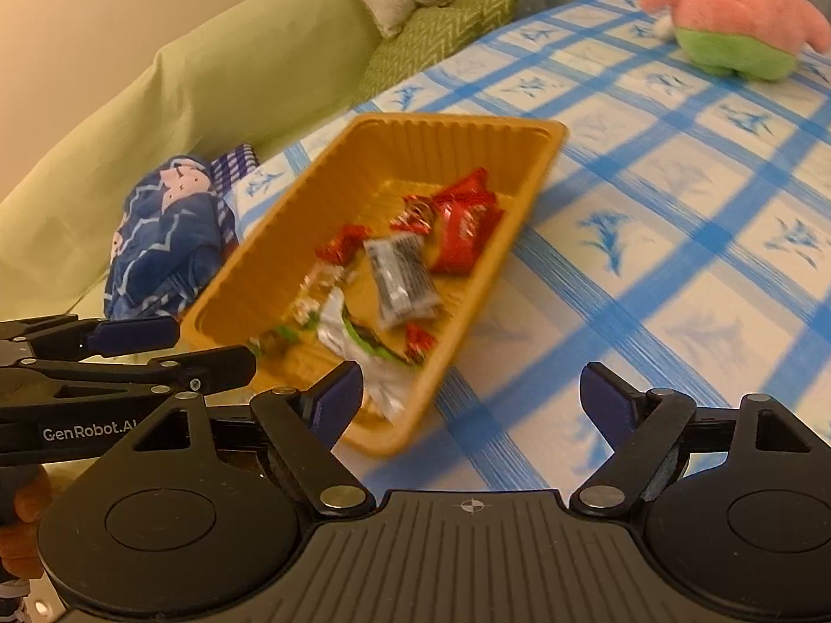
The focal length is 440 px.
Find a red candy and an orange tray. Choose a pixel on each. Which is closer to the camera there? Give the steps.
Red candy: pixel (340, 250), depth: about 35.9 cm
Orange tray: pixel (385, 157), depth: about 41.9 cm
Comparison: 35.9 < 41.9
Closer to the camera: red candy
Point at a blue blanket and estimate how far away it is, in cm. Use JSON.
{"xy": [165, 242], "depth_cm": 77.4}
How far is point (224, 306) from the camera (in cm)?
30.3
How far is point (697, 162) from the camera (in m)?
0.36
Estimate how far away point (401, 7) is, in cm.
105.0
